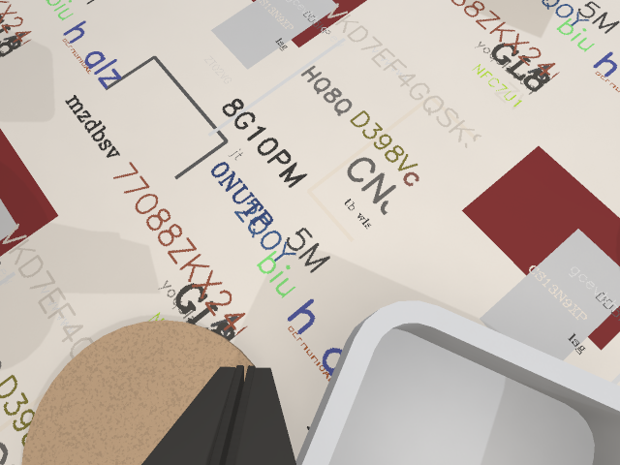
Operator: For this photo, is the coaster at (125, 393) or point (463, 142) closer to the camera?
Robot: the coaster at (125, 393)
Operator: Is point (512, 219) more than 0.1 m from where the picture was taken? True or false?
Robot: true
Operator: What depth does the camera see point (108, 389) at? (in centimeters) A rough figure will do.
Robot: approx. 17 cm
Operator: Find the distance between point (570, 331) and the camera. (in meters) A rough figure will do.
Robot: approx. 0.17 m
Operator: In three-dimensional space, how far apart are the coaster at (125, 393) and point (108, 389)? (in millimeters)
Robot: approx. 7 mm
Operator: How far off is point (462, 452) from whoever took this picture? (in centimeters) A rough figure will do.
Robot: approx. 16 cm
